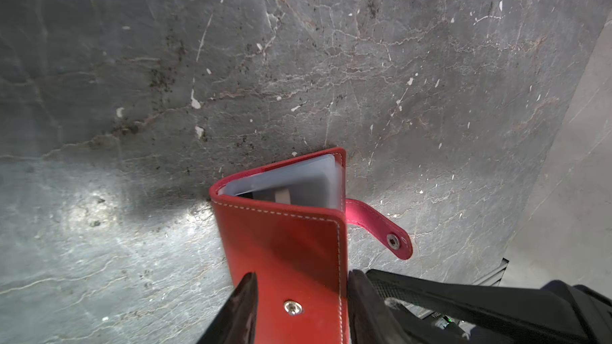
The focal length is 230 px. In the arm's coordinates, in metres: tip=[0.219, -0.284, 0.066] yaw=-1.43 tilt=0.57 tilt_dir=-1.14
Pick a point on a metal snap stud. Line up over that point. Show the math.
Metal snap stud: pixel (292, 308)
Spot straight below the gripper: (292, 278)
Gap right in the image ≈ 0.000 m
Gap up in the image ≈ -0.020 m
Image right, in the arm's axes = (cos(yaw), sin(yaw)) = (cos(-1.43), sin(-1.43)) = (0.140, -0.990)
Image up, in the arm's axes = (-sin(yaw), cos(yaw)) = (0.990, 0.140)
Move = gap right × image right + gap up × image up = 0.000 × (0.140, -0.990) + (-0.020) × (0.990, 0.140) = (-0.020, -0.003) m
Target = tip + move = (0.219, -0.284) + (-0.020, -0.003) = (0.199, -0.287) m
Length of the move = √((-0.020)² + (-0.003)²) = 0.02022 m
Lined up to begin with (within 0.02 m)? 0.02022 ≥ 0.02, so no
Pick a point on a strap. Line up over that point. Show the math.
Strap: pixel (377, 226)
Spot straight below the gripper: (292, 278)
Gap right in the image ≈ 0.076 m
Gap up in the image ≈ -0.011 m, ignoring height (the point only appears above the landing spot because of the viewpoint)
Image right, in the arm's axes = (cos(yaw), sin(yaw)) = (cos(-1.43), sin(-1.43)) = (0.140, -0.990)
Image up, in the arm's axes = (-sin(yaw), cos(yaw)) = (0.990, 0.140)
Move = gap right × image right + gap up × image up = 0.076 × (0.140, -0.990) + (-0.011) × (0.990, 0.140) = (0.000, -0.077) m
Target = tip + move = (0.219, -0.284) + (0.000, -0.077) = (0.219, -0.361) m
Length of the move = √(0.000² + (-0.077)²) = 0.077 m
Lined up to begin with (within 0.02 m)? 0.077 ≥ 0.02, so no
